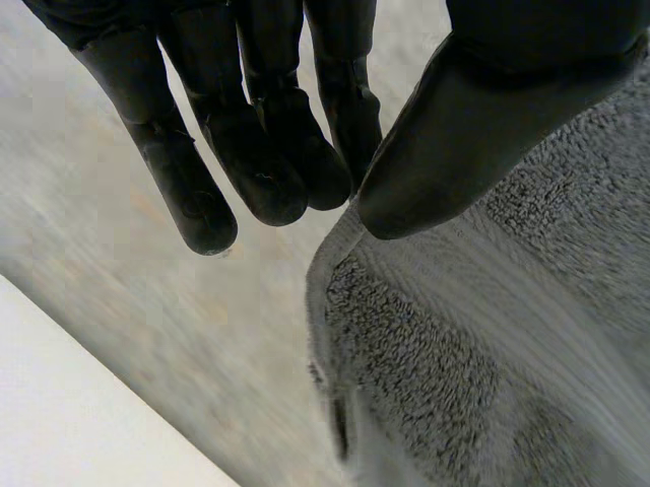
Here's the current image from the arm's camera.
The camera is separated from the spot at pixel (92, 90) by 0.645 meters.
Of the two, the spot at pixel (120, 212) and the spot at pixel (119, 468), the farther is the spot at pixel (120, 212).
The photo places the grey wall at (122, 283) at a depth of 0.624 meters.
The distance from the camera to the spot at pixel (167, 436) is 0.594 meters.
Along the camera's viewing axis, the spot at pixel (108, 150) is 0.641 meters out.
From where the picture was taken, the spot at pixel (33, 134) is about 0.632 meters away.
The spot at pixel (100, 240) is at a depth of 0.628 meters.
